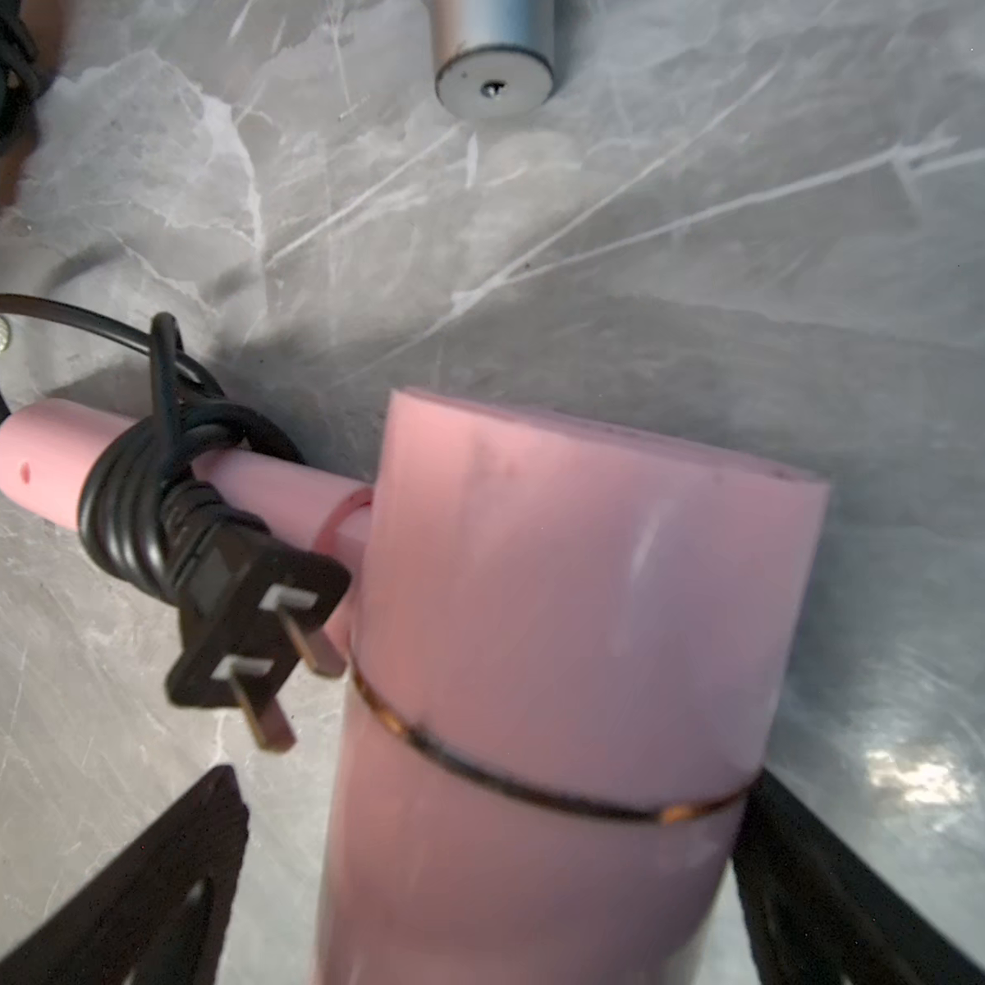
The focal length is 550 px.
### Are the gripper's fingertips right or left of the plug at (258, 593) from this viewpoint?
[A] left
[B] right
B

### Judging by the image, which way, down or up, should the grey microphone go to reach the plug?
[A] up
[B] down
B

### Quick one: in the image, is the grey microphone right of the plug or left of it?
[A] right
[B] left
A

